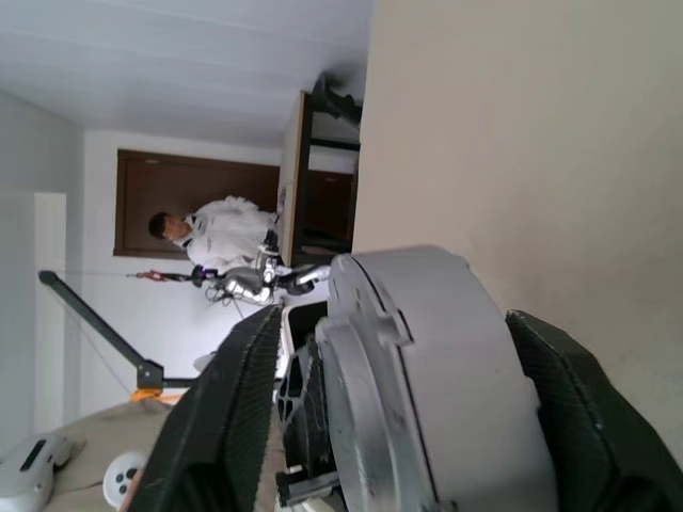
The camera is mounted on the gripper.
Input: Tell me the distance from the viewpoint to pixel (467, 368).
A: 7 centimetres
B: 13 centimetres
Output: A
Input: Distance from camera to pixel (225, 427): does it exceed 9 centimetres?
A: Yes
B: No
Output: B
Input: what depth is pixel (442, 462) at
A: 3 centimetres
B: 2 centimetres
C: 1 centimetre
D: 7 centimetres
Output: D
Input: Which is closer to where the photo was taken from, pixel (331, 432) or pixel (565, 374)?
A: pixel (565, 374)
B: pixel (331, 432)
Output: A
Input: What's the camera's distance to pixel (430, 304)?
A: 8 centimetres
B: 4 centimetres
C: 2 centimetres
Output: A
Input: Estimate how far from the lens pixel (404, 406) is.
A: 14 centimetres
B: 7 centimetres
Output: B
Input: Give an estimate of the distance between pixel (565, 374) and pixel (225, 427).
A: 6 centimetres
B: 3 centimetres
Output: A
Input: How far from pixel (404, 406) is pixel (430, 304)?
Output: 2 centimetres
